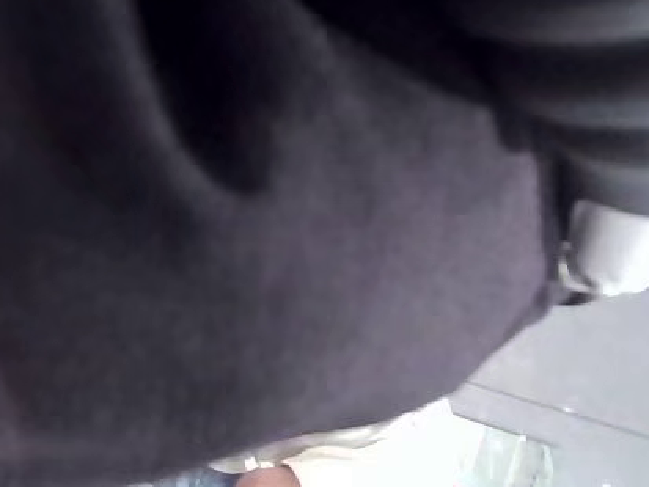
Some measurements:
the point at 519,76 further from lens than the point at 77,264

Nope

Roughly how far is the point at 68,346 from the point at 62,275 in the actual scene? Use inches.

Approx. 0.6 in

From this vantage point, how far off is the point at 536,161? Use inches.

Approx. 3.9 in

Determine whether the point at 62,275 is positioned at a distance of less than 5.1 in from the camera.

Yep

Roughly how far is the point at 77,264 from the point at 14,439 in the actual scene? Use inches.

Approx. 1.6 in

